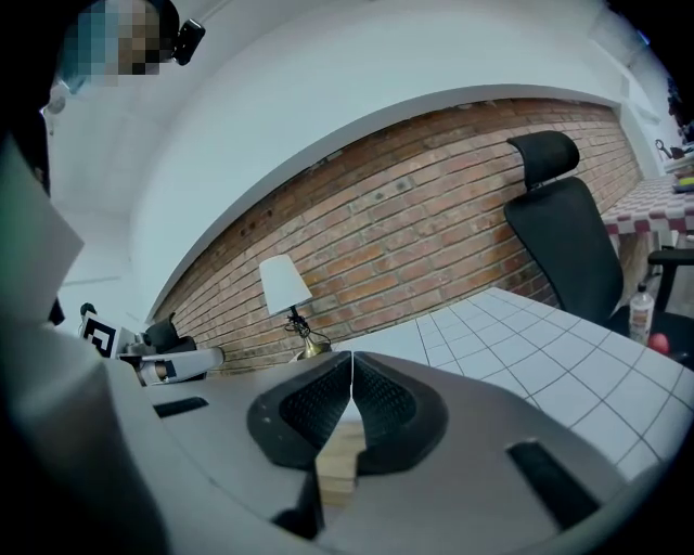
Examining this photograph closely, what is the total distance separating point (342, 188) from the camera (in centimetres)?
58.7

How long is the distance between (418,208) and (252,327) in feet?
3.11

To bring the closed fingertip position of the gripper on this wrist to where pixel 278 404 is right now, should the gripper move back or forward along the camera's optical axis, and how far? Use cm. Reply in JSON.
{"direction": "back", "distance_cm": 6.1}

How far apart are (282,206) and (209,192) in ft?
1.33

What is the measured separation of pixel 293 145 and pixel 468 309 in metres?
0.78

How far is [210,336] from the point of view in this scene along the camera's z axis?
90.5cm

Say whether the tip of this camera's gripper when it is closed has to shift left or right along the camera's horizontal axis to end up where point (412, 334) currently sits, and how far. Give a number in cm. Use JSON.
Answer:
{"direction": "right", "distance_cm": 18.5}

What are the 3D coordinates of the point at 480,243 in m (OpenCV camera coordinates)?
(0.453, -0.108, 0.483)

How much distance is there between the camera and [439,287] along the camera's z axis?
0.53 metres

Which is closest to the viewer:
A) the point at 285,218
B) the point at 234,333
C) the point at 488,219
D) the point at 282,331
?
the point at 488,219

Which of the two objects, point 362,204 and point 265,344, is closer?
point 362,204

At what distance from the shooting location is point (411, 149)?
50.7 centimetres

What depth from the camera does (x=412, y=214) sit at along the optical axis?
1.755 ft

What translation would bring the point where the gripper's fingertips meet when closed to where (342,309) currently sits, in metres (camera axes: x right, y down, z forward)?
(-0.029, 0.085, 0.524)

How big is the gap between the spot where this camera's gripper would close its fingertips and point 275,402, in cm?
6.4

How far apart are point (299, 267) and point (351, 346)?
372mm

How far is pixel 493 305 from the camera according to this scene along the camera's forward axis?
0.36m

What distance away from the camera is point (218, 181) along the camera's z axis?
581 mm

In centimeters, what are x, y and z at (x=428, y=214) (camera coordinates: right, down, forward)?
(26.9, -20.9, 52.0)

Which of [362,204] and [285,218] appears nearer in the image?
[362,204]

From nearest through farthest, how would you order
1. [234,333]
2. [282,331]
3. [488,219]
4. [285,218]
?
1. [488,219]
2. [285,218]
3. [282,331]
4. [234,333]

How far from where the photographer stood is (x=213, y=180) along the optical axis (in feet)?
1.94

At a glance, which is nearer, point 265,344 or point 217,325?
point 265,344

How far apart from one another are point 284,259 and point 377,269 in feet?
1.07

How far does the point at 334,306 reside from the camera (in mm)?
637

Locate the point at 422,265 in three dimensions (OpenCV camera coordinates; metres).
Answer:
(0.246, -0.032, 0.543)

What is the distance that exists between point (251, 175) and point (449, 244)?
2.573 feet
